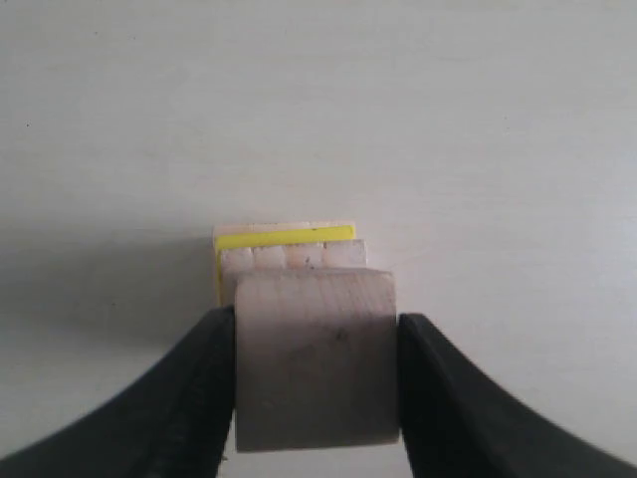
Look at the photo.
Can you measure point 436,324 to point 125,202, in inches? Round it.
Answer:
About 9 inches
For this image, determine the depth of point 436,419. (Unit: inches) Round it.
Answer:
About 3 inches
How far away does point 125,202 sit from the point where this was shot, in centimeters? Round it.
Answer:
About 34 centimeters
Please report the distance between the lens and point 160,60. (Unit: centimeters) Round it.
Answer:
About 35 centimeters
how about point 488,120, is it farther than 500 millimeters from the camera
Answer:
No
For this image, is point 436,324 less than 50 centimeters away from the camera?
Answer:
Yes
